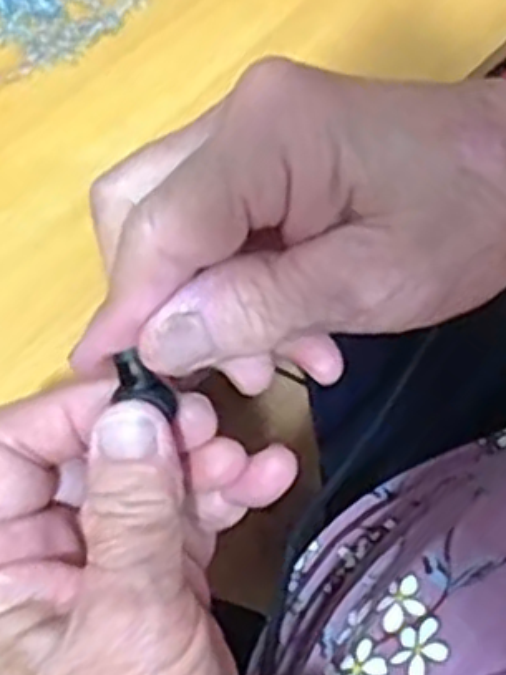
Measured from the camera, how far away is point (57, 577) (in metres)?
0.250

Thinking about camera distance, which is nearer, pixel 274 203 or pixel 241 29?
pixel 274 203

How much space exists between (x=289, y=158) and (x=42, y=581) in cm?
12.2

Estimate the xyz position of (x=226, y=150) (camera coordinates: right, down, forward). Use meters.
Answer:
(-0.006, -0.044, 0.233)

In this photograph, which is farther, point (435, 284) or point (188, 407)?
point (188, 407)

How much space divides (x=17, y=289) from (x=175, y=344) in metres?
0.148

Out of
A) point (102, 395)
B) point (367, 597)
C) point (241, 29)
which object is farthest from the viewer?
point (241, 29)

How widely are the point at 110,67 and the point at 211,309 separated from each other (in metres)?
0.205

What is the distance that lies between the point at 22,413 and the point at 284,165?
0.099 meters

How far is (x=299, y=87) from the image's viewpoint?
0.231 m

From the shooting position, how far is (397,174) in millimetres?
230

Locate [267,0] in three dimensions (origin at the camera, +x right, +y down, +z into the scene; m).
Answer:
(0.006, -0.149, 0.435)

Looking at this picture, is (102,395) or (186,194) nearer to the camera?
(186,194)

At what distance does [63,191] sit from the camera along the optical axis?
39.0cm

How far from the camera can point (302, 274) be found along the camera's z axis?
241 mm

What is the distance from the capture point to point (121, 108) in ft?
1.345

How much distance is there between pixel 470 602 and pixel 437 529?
34mm

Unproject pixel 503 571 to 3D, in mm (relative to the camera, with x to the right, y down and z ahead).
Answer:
(73, 68, 288)

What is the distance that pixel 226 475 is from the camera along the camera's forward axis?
284 millimetres

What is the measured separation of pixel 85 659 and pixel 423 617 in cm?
11.1

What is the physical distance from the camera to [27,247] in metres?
0.382

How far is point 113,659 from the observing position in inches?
9.01

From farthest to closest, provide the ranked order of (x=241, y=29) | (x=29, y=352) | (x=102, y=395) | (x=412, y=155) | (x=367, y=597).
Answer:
(x=241, y=29), (x=29, y=352), (x=367, y=597), (x=102, y=395), (x=412, y=155)
